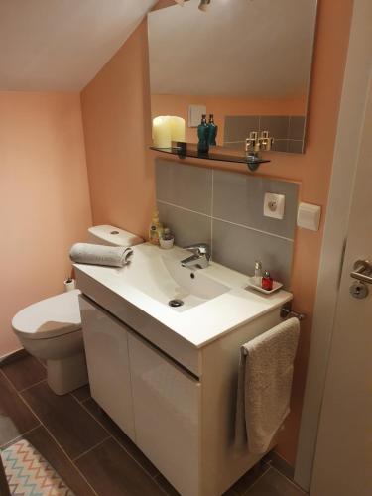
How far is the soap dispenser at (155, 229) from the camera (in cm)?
187.2
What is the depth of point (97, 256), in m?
1.64
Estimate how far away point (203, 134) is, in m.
1.50
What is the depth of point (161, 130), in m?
1.68
